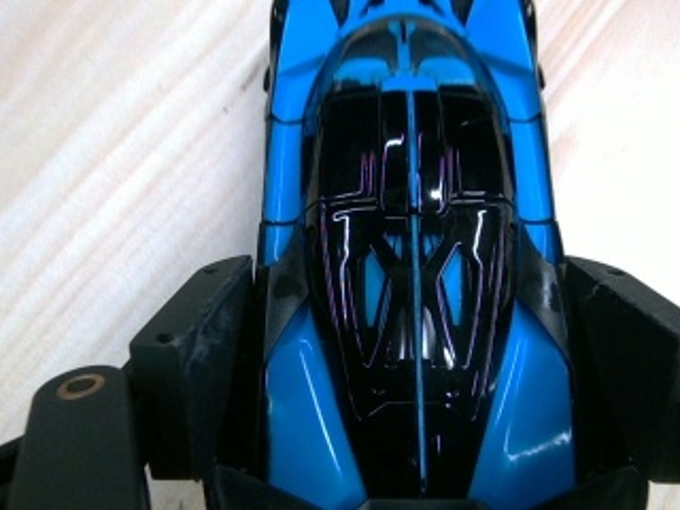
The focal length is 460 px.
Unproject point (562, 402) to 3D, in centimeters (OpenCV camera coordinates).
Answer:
(3.8, 2.5, 7.7)

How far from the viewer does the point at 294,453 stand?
7.7 cm

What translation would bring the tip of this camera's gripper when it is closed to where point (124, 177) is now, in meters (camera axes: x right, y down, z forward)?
(-0.079, -0.030, 0.027)

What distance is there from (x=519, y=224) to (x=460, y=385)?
32mm

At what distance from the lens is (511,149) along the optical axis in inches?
3.40

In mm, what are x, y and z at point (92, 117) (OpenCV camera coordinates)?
(-75, -42, 145)

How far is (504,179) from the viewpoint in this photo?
0.08m

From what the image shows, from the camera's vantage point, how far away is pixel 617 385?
0.07 m

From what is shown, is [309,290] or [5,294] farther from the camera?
[5,294]

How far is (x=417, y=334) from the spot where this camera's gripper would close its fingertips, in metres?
0.04

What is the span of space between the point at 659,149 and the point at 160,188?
0.474 feet

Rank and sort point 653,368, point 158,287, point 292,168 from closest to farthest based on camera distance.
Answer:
point 653,368
point 292,168
point 158,287

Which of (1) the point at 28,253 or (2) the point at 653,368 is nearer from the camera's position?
(2) the point at 653,368

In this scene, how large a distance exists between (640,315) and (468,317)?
0.03 metres

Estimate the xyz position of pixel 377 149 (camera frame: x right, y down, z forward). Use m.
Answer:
(0.007, -0.019, 0.081)

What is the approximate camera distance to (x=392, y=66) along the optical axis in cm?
8.6

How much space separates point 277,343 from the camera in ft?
0.27

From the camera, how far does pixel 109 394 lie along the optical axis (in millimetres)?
62

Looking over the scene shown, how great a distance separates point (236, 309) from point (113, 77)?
0.342 feet

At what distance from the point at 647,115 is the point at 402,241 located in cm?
10.1

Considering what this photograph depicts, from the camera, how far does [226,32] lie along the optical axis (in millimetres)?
147

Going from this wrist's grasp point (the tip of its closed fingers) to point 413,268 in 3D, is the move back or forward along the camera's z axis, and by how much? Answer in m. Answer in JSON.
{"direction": "back", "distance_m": 0.036}

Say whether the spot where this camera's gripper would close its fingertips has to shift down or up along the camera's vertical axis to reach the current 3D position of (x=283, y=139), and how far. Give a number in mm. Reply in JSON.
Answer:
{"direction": "up", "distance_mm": 30}

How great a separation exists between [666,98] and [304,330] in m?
0.13

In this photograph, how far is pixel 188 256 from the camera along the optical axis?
0.433 feet

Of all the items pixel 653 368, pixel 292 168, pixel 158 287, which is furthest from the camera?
pixel 158 287

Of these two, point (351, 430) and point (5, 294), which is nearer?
point (351, 430)
